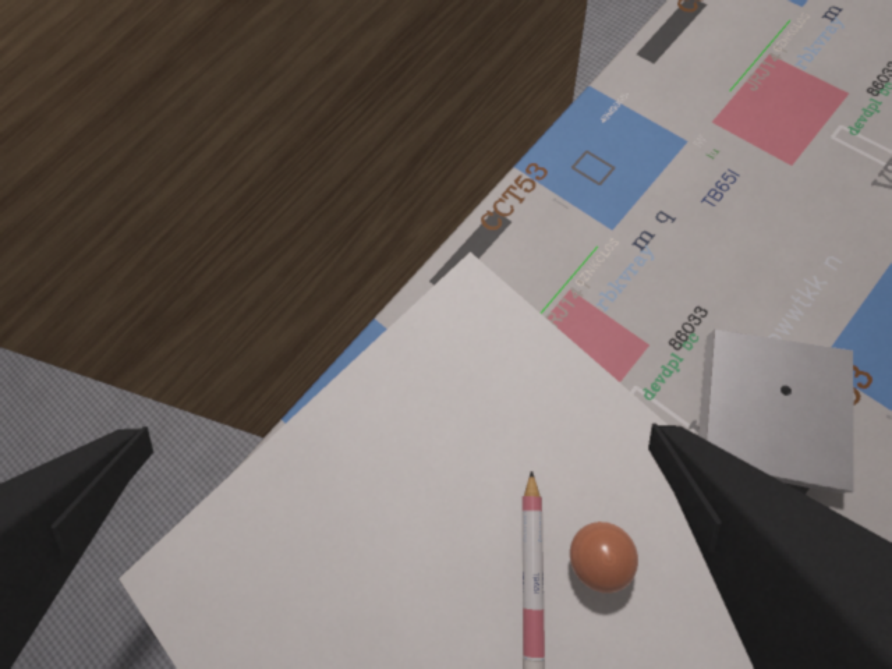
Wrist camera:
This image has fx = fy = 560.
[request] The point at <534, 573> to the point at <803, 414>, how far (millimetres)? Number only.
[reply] 196
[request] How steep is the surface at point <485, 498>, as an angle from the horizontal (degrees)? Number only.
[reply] 0
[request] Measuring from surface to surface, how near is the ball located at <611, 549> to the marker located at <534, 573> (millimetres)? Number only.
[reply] 17
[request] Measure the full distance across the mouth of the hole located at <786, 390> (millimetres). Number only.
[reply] 7
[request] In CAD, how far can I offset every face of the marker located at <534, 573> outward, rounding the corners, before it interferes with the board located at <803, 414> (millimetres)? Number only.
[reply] 103
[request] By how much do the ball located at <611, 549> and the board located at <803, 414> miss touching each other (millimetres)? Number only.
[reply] 67
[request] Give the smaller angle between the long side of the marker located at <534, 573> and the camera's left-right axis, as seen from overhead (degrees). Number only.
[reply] 88
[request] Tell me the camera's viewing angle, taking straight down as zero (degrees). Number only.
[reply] 20
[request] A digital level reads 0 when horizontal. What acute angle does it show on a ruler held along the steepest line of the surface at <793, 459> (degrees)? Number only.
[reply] 0
